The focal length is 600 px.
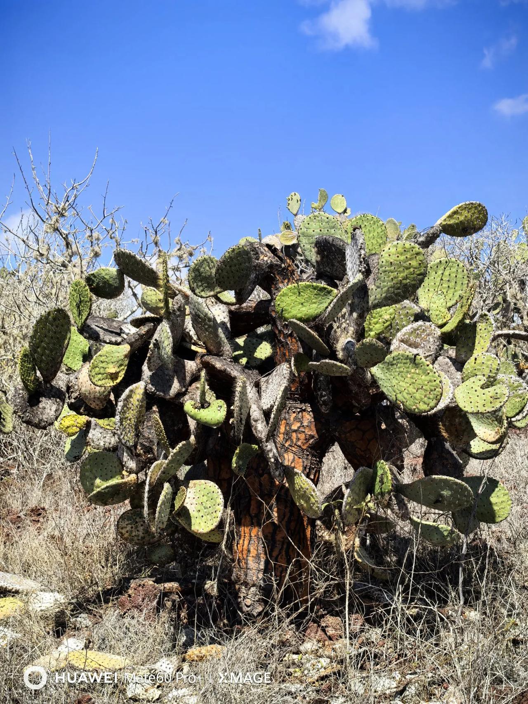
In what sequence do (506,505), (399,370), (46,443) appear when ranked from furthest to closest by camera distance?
(46,443)
(506,505)
(399,370)

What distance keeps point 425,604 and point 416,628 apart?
1.19 ft

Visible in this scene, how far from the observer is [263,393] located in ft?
8.40

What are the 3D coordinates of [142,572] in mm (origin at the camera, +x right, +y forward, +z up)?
(-669, 3305, -1221)

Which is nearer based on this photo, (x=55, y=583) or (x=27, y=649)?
(x=27, y=649)

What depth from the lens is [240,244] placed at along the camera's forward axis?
104 inches

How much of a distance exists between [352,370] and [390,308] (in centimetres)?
30

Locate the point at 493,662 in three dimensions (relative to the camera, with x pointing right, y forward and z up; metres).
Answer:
(0.83, 2.17, -1.12)

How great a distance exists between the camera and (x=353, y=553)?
2.85 meters

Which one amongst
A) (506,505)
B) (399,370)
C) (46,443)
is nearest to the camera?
(399,370)

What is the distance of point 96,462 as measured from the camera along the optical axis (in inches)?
107

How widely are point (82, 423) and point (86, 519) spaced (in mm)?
955

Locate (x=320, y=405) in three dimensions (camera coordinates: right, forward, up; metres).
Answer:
(0.25, 2.64, -0.23)

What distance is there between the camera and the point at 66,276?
6.14 metres

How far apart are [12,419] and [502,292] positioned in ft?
21.7

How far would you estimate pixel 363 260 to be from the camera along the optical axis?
2361mm

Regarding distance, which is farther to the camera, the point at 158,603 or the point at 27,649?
the point at 158,603

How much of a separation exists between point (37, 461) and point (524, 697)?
4.46 metres

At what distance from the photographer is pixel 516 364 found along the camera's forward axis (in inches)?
253

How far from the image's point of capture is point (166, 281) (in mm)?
2545

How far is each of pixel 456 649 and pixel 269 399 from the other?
1.18 metres

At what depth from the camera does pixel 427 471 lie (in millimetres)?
2725

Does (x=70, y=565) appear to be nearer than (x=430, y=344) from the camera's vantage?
No
